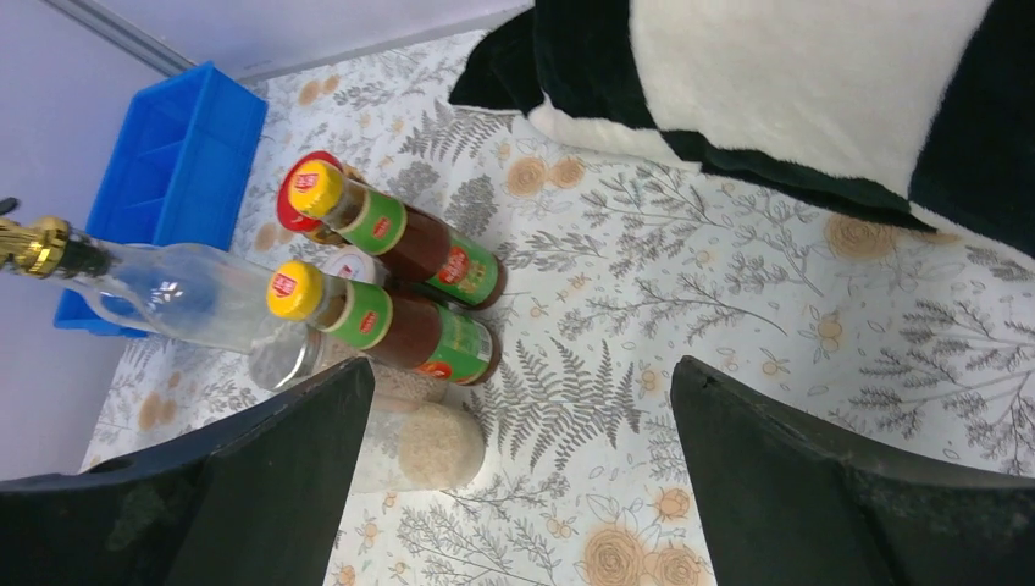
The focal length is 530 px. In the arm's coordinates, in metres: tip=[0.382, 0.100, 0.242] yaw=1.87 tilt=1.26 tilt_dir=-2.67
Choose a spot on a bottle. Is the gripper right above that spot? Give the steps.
Bottle: pixel (429, 341)
Spot straight below the gripper: (694, 434)
Error right in the image: about -0.149 m
Error up in the image: about 0.062 m
Image right, in the arm's axes = (cos(yaw), sin(yaw)) = (cos(1.87), sin(1.87)) = (-0.295, 0.956)
Image up, in the arm's axes = (-sin(yaw), cos(yaw)) = (-0.956, -0.295)
Move = error right * image right + error up * image up = -0.149 * (-0.295, 0.956) + 0.062 * (-0.956, -0.295) = (-0.015, -0.161) m
New position = tip + move = (0.382, 0.100) + (-0.015, -0.161) = (0.367, -0.061) m
Length of the move = sqrt((-0.015)^2 + (-0.161)^2) = 0.162 m
Lined up (within 0.02 m)? 0.162 >= 0.02, so no
